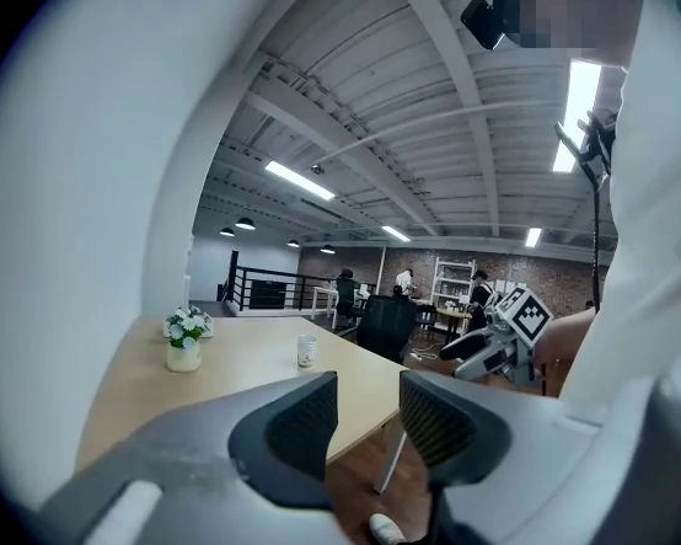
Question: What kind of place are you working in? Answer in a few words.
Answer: An open-plan office

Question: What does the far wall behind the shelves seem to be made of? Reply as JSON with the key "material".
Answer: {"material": "brick"}

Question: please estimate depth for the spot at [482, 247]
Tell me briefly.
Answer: It's about 3.92 meters away.

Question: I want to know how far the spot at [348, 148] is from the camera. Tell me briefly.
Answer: 1.92 meters or so.

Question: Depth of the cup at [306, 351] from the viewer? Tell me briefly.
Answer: Estimated at 0.61 meters.

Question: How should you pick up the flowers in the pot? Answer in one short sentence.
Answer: Grip the pot gently around its sides and keep it upright, without squeezing the flowers.

